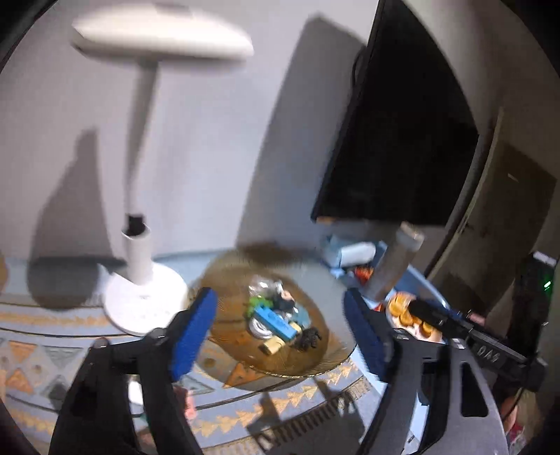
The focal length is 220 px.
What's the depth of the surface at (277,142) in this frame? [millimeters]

Depth: 380 millimeters.

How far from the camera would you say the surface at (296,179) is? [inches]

Close to 17.6 inches.

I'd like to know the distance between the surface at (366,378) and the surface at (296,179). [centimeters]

Estimated: 41.6 centimeters.

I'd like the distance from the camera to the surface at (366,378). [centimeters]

28.9 centimeters from the camera.

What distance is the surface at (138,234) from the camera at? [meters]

Somewhere near 0.276 meters.

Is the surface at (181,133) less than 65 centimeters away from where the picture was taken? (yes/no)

Yes.

